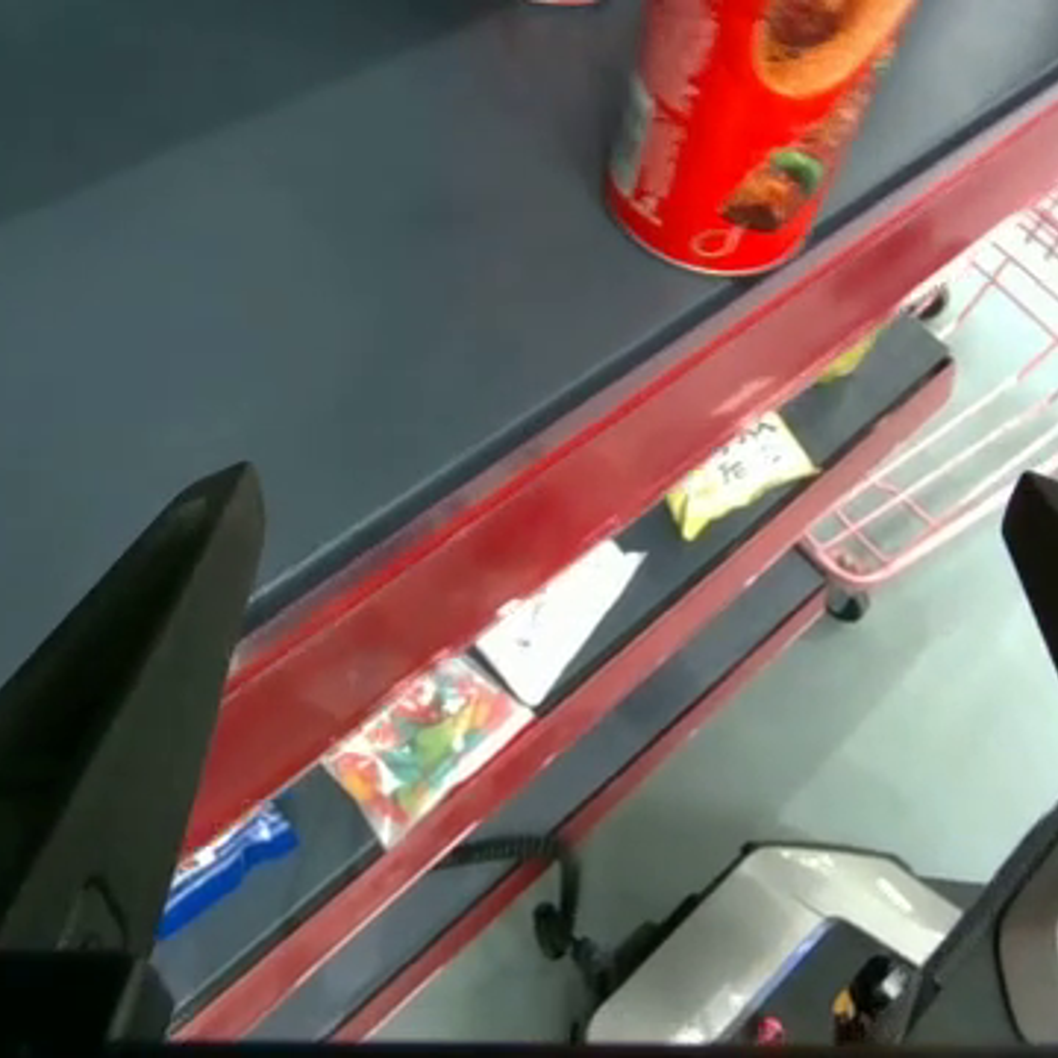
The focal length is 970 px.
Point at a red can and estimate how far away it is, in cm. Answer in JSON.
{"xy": [756, 74], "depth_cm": 23.8}
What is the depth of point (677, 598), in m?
0.706
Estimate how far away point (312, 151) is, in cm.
29.2
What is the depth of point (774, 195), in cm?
26.6
